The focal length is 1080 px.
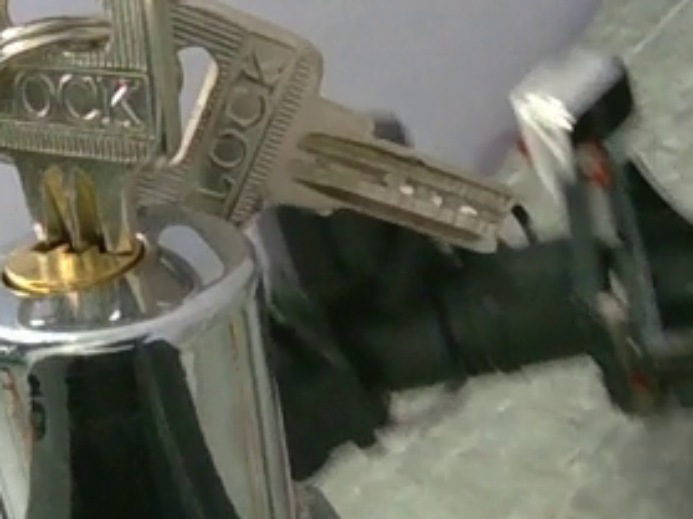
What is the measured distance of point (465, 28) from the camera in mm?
764

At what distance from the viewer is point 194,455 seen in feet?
0.279

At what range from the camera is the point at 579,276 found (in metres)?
0.435

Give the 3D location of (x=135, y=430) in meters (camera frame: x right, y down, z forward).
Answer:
(-0.016, 0.013, 0.082)

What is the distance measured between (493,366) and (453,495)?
0.207 meters

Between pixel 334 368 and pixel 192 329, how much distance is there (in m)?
0.356

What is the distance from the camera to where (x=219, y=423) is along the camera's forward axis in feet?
0.282

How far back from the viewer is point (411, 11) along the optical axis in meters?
0.747

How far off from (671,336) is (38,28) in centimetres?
37.3

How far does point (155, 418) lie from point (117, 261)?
0.52 inches

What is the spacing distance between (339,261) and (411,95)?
1.111 ft

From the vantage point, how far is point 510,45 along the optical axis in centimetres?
77.9

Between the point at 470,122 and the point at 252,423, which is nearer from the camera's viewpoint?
the point at 252,423

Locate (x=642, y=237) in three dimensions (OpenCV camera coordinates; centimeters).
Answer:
(11.7, -0.8, 44.9)

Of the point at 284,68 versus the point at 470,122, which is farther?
the point at 470,122

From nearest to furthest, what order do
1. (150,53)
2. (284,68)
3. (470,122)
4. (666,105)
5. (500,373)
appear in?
(150,53) < (284,68) < (500,373) < (666,105) < (470,122)

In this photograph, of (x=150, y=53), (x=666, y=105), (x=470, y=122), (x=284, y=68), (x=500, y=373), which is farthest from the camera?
(x=470, y=122)

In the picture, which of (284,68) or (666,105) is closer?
(284,68)

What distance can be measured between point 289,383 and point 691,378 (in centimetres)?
15.6

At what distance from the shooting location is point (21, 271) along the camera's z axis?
0.085 m

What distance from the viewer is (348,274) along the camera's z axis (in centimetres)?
44.8

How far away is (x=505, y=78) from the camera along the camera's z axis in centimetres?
78.4

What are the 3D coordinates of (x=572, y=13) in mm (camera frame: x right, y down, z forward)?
(154, -169, 791)
